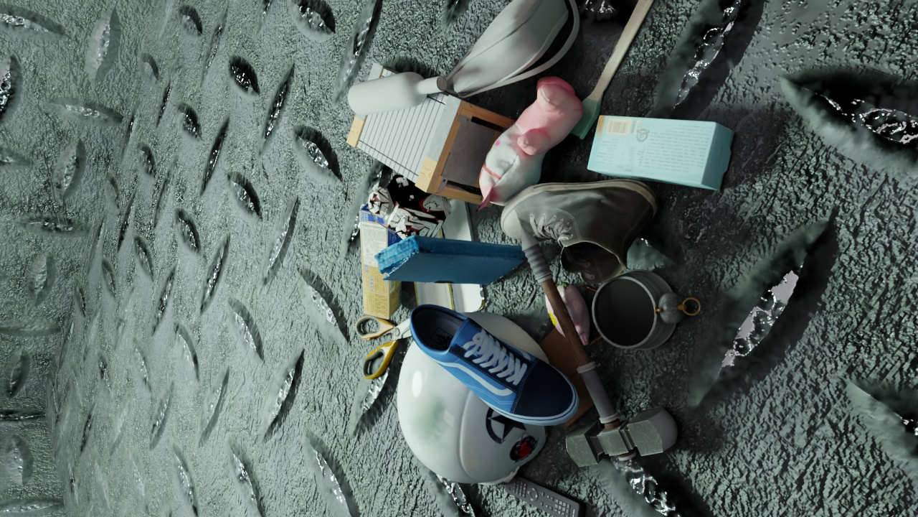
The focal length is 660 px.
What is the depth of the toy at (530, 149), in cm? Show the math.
Edge pixels: (566, 81), (480, 208)
Physical size ≈ 22.2 cm
Size in pixels = √((566 − 480)² + (208 − 81)²) = 153 px
Depth = focal length × physical size / size in pixels = 660 × 22.2 / 153 = 95.8 cm
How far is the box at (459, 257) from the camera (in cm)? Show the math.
Edge pixels: (376, 255), (524, 262)
Physical size ≈ 21.5 cm
Size in pixels = √((524 − 376)² + (262 − 255)²) = 148 px
Depth = focal length × physical size / size in pixels = 660 × 21.5 / 148 = 95.9 cm
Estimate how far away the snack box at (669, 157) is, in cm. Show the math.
Edge pixels: (593, 139), (730, 158)
Physical size ≈ 17.6 cm
Size in pixels = √((730 − 593)² + (158 − 139)²) = 138 px
Depth = focal length × physical size / size in pixels = 660 × 17.6 / 138 = 84.2 cm
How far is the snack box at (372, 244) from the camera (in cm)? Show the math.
Edge pixels: (377, 216), (380, 317)
Physical size ≈ 17.8 cm
Size in pixels = √((380 − 377)² + (317 − 216)²) = 101 px
Depth = focal length × physical size / size in pixels = 660 × 17.8 / 101 = 116.3 cm
